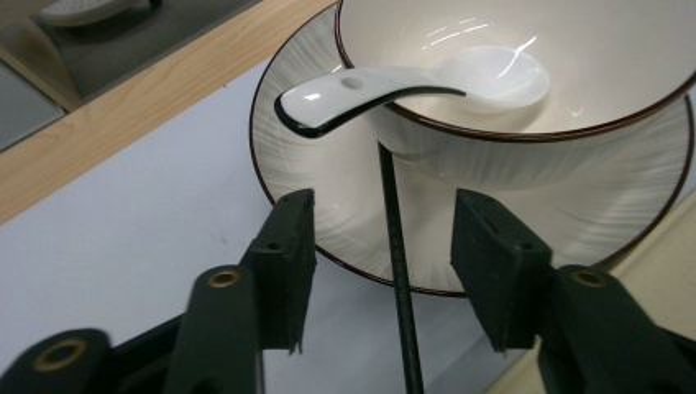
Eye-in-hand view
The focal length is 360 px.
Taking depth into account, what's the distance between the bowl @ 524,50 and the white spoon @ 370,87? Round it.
10 centimetres
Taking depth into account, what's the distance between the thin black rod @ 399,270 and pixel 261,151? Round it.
8 centimetres
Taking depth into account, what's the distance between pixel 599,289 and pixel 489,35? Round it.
13 centimetres
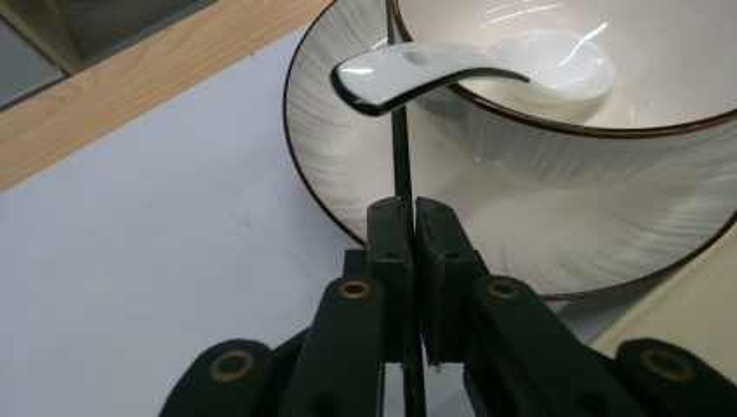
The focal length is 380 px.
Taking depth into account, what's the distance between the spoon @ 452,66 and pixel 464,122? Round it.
2 centimetres
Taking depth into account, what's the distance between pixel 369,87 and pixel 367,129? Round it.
9 centimetres
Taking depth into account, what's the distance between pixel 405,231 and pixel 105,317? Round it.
15 centimetres
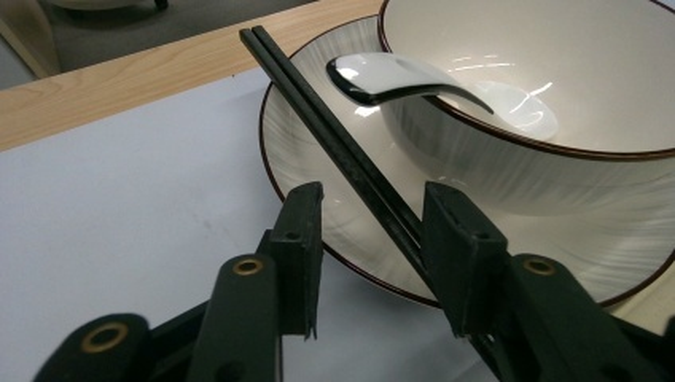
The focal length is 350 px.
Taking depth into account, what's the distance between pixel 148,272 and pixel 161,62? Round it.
19 centimetres
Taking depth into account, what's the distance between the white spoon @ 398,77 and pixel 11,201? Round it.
19 centimetres
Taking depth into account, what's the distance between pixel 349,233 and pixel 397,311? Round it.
4 centimetres
